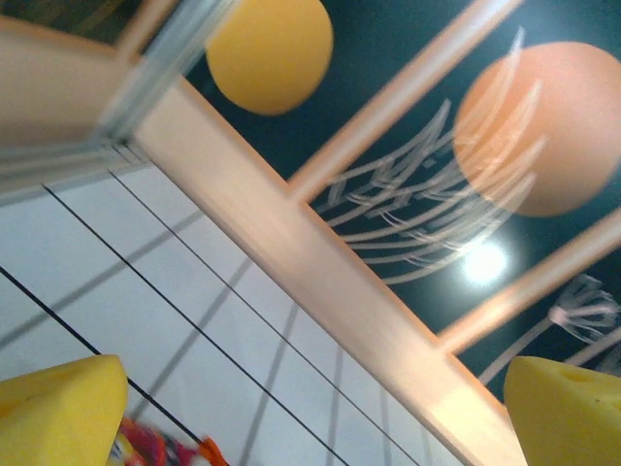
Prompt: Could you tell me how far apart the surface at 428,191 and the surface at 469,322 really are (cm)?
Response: 22.8 cm.

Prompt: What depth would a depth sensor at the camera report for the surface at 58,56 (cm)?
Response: 38.8 cm.

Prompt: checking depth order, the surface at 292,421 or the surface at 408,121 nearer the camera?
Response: The surface at 292,421.

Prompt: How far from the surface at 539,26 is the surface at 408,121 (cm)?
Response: 19.3 cm.

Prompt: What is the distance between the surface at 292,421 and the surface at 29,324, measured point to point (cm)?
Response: 26.4 cm.

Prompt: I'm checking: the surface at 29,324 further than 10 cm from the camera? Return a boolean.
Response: True

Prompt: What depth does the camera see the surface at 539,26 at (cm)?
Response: 47.8 cm.

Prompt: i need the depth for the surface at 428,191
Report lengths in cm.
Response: 56.2 cm.

